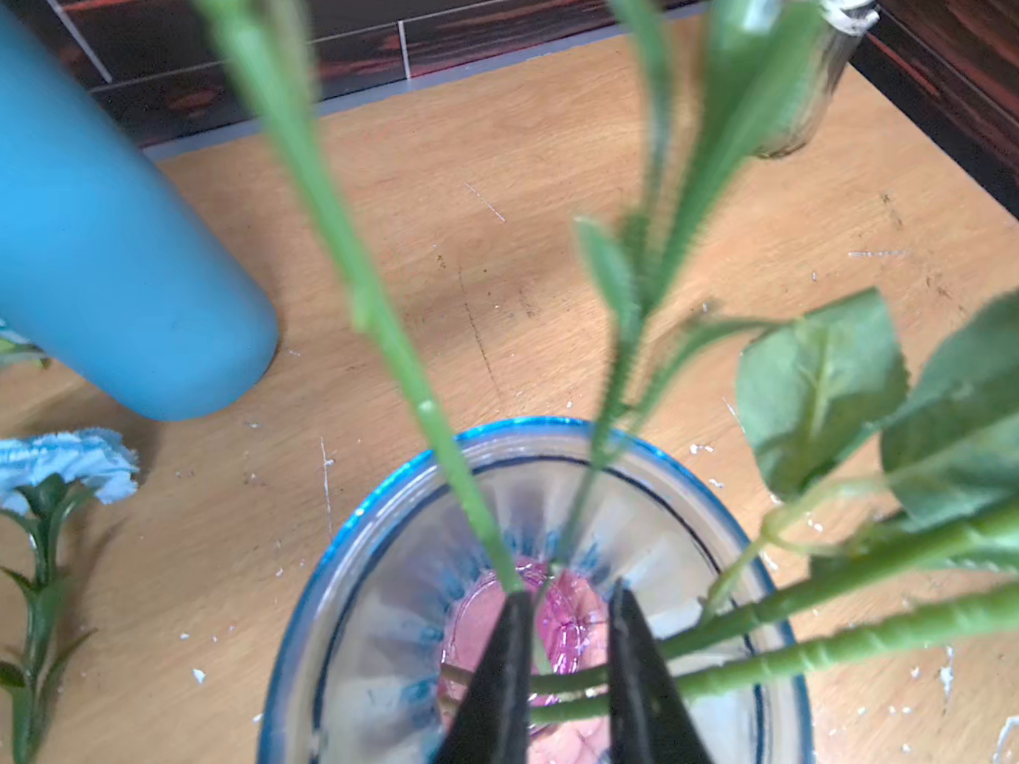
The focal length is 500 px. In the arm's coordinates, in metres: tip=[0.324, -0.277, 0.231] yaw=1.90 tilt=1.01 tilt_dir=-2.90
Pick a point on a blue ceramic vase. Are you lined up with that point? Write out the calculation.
Blue ceramic vase: pixel (27, 204)
Spot straight below the gripper: (505, 633)
Error right in the picture ≈ -0.191 m
Error up in the picture ≈ 0.125 m
Picture right, in the arm's axes = (cos(yaw), sin(yaw)) = (cos(1.90), sin(1.90)) = (-0.323, 0.946)
Picture up, in the arm's axes = (-sin(yaw), cos(yaw)) = (-0.946, -0.323)
Move = error right · picture right + error up · picture up = -0.191 · (-0.323, 0.946) + 0.125 · (-0.946, -0.323) = (-0.057, -0.221) m
Goal = tip + move = (0.324, -0.277) + (-0.057, -0.221) = (0.267, -0.498) m
Distance to move = √((-0.057)² + (-0.221)²) = 0.228 m
Lined up (within 0.02 m)? 0.228 ≥ 0.02, so no
